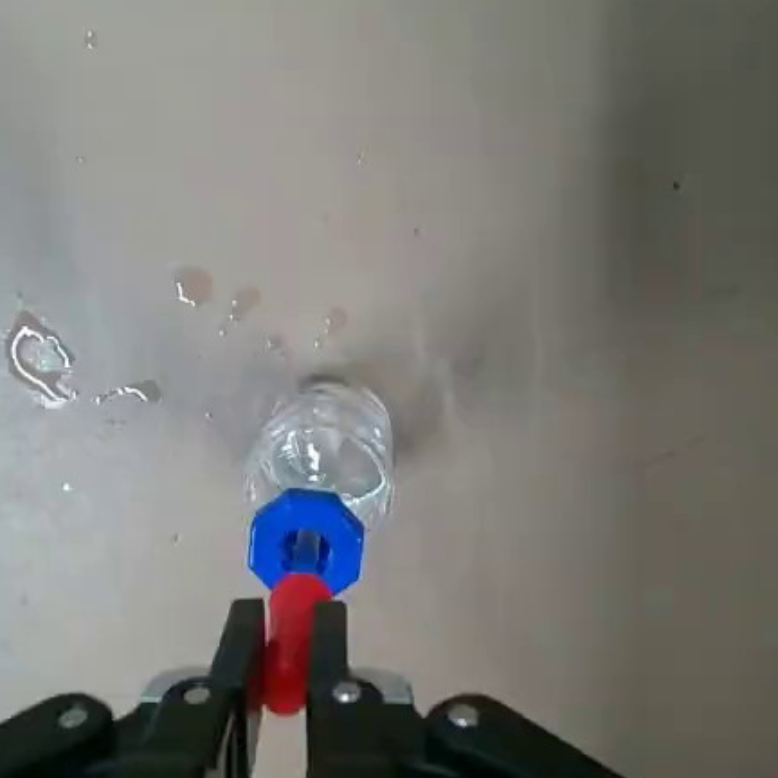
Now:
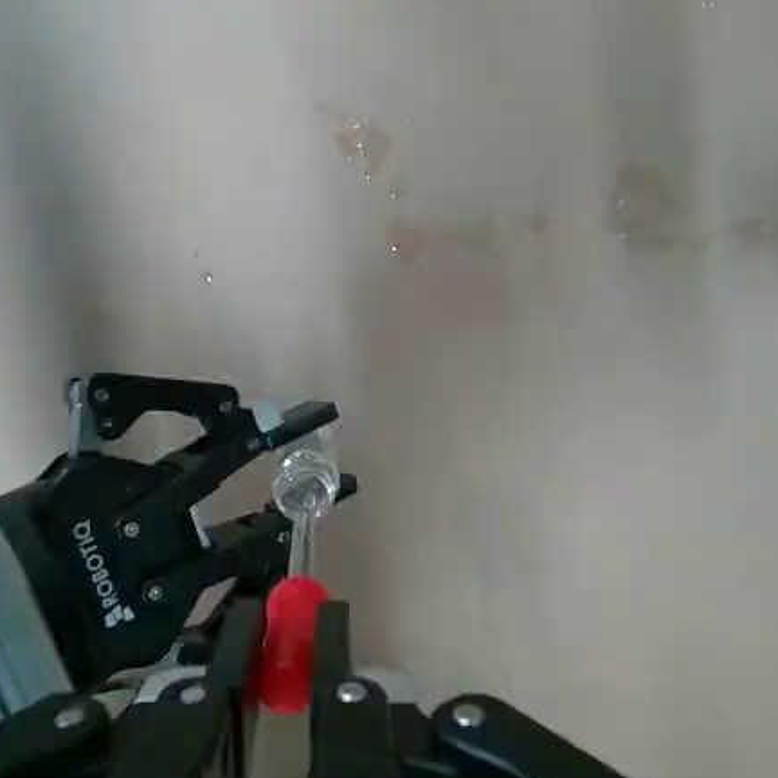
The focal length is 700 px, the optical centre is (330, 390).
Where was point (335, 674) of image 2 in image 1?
on the gripper
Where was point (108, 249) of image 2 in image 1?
out of view
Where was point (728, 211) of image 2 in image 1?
[121, 370]
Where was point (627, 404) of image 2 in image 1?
[49, 556]
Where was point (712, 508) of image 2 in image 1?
[140, 661]
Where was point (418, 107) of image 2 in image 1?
out of view
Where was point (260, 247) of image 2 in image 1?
out of view
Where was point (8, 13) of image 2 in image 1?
out of view
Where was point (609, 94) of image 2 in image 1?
out of view
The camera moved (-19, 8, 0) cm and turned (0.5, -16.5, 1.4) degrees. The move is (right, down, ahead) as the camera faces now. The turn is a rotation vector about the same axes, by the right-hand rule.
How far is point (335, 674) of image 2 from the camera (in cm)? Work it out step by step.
In image 1: it moves with the camera, so can't triangulate
Estimated depth ≈ 11.5 cm
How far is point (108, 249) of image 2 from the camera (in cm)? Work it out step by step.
In image 1: out of view, so can't triangulate
Estimated depth ≈ 45.7 cm
